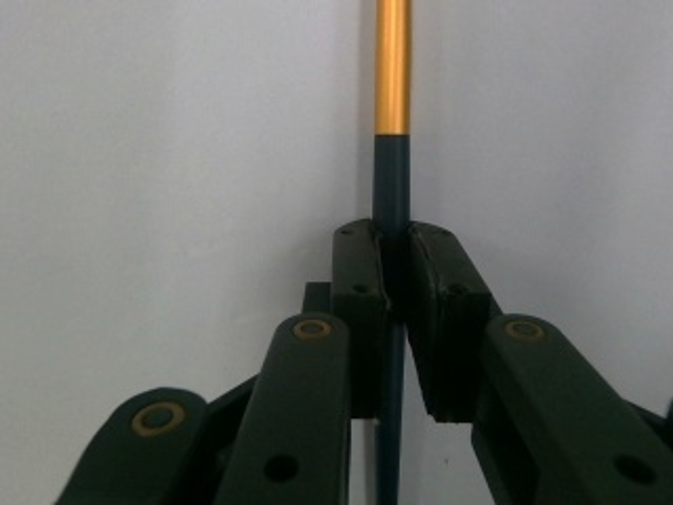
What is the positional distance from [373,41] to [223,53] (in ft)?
0.103

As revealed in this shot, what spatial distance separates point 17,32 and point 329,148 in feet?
0.222

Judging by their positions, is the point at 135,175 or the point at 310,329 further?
the point at 135,175

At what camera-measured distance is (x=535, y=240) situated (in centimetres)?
10.5

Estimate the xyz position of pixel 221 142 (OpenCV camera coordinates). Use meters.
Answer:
(-0.025, -0.024, 0.099)

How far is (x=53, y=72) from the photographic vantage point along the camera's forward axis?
95 millimetres

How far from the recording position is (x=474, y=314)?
72 millimetres

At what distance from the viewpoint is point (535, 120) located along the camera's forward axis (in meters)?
0.100

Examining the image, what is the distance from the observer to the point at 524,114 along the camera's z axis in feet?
0.325

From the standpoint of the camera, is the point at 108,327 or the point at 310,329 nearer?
the point at 310,329

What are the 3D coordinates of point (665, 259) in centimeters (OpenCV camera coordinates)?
(7.9, 0.2, 10.7)

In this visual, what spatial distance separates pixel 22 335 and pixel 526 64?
0.130m

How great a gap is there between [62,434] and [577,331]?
130mm

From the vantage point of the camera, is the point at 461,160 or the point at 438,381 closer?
the point at 438,381

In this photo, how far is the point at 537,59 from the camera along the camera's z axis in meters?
0.097

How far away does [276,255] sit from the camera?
10.5cm

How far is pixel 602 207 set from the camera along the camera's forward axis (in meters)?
0.104

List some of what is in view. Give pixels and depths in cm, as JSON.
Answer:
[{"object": "glossy pen", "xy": [390, 104], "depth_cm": 9.3}]
